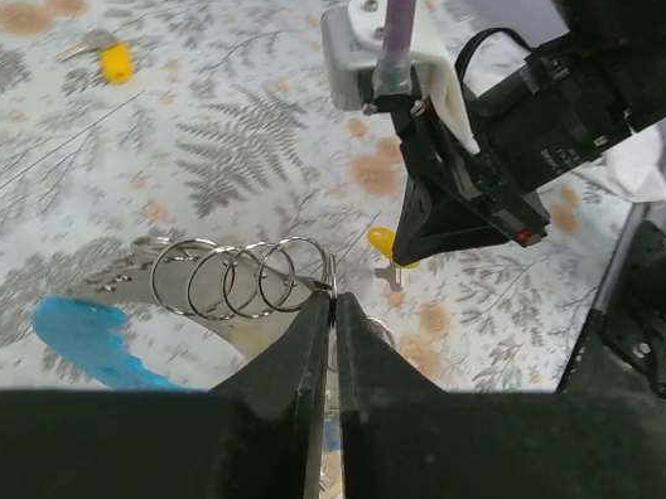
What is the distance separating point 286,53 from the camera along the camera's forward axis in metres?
0.48

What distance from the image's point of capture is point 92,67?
388mm

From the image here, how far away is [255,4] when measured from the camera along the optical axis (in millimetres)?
499

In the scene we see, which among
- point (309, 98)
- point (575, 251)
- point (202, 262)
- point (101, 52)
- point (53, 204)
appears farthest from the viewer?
point (575, 251)

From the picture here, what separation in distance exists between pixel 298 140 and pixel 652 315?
0.37m

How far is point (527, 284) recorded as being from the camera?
444mm

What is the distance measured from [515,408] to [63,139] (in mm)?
386

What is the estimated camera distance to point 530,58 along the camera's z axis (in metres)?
0.22

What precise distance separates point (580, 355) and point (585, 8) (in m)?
0.34

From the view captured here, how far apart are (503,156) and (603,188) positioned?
41.0cm

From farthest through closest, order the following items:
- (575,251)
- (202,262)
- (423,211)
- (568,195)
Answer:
1. (568,195)
2. (575,251)
3. (423,211)
4. (202,262)

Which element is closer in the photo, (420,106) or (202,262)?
(202,262)

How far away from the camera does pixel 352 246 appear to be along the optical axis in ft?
1.29

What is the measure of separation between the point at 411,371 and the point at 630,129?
0.19 m

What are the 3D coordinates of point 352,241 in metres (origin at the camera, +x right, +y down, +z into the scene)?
(0.016, -0.007, 0.397)

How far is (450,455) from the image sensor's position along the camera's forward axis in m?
0.03

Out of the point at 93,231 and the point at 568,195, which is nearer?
the point at 93,231

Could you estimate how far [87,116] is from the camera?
365mm

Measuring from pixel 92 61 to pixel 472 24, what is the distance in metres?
0.48

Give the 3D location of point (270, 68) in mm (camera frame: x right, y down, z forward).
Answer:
(-59, -171, 461)

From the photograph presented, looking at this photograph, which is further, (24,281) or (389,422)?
(24,281)

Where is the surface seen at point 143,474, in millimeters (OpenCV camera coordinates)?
(-12, 14, 32)

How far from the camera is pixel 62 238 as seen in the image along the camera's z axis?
1.034 feet
